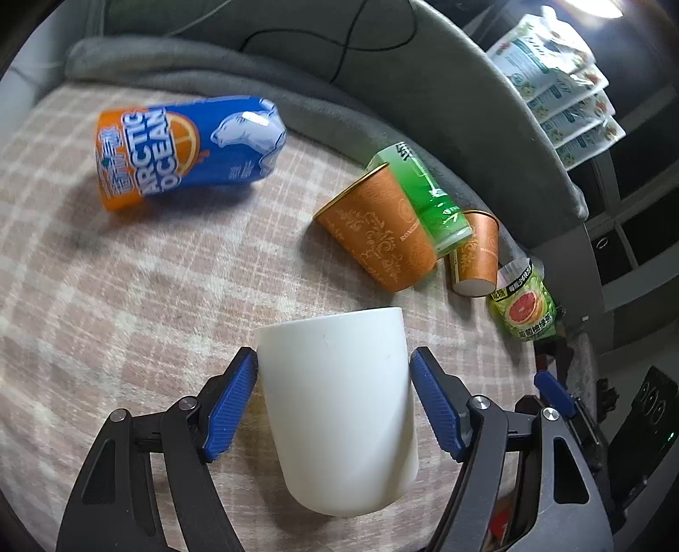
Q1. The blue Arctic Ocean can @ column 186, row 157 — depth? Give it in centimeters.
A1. 11.8 centimeters.

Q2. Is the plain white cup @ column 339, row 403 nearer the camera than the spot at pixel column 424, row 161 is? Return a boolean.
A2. True

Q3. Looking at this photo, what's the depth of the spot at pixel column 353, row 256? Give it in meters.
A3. 0.196 meters.

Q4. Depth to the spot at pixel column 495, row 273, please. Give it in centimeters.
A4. 24.8 centimeters.

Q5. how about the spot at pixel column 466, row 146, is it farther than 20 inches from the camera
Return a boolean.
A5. False

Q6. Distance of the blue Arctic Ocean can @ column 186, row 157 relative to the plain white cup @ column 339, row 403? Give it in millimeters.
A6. 145 millimeters.

